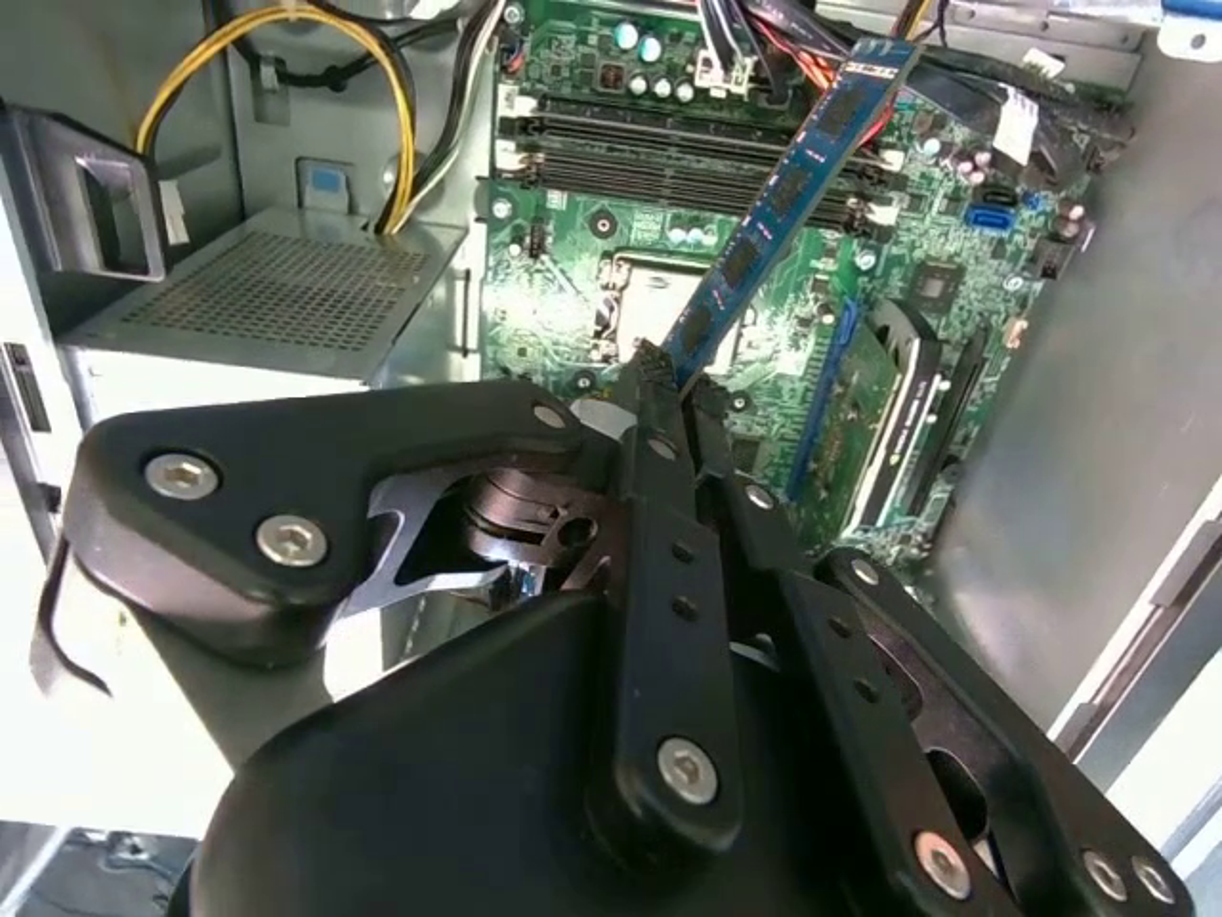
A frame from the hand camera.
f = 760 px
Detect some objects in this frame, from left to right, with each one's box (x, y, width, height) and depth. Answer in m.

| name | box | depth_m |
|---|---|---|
| black plastic bracket | [0, 103, 168, 178] | 0.182 |
| perforated metal box | [63, 210, 401, 210] | 0.243 |
| black cable | [212, 0, 244, 92] | 0.299 |
| black cable | [414, 0, 81, 187] | 0.283 |
| green expansion card | [481, 0, 607, 567] | 0.308 |
| black cable | [743, 0, 391, 141] | 0.223 |

